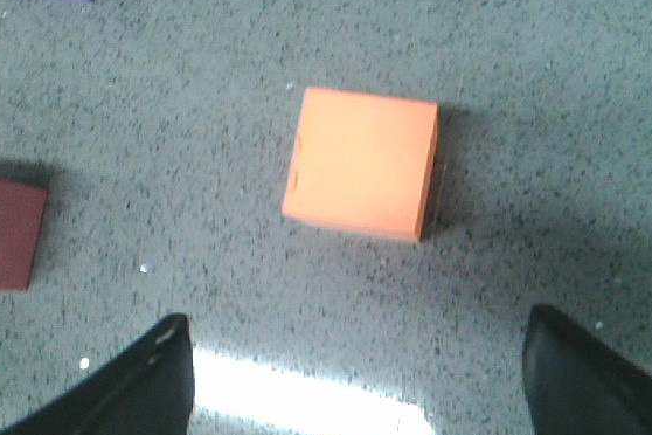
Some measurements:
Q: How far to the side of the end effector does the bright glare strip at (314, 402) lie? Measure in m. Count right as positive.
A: -0.026
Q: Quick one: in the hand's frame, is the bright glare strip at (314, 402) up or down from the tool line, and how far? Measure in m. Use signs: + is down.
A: 0.134
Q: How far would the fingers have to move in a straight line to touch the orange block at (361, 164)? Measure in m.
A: 0.143
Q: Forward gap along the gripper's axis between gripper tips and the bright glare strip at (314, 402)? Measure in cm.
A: 14.4
